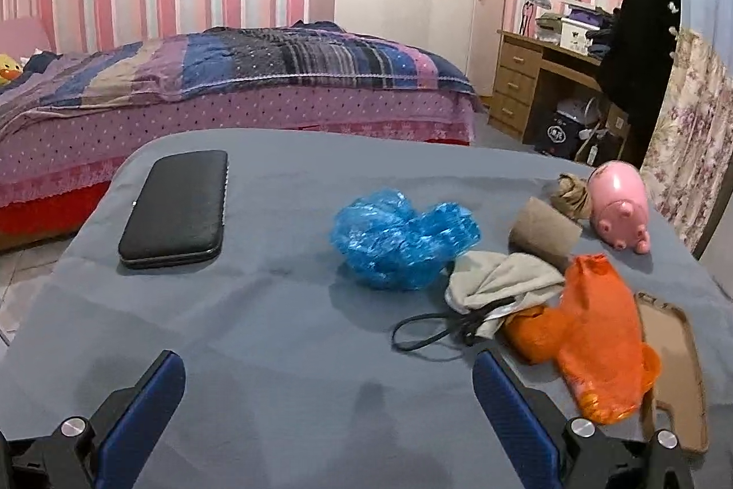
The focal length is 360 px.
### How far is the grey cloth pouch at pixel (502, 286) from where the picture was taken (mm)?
~197 millimeters

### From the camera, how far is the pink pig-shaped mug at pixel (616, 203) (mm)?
~255 millimeters

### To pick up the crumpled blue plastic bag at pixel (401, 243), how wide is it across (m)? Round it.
~0.06 meters

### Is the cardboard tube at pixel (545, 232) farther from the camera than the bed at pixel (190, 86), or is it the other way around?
the bed

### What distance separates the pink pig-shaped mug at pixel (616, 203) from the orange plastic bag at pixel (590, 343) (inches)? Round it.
~7 inches

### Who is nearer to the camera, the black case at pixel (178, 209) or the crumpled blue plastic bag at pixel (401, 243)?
the crumpled blue plastic bag

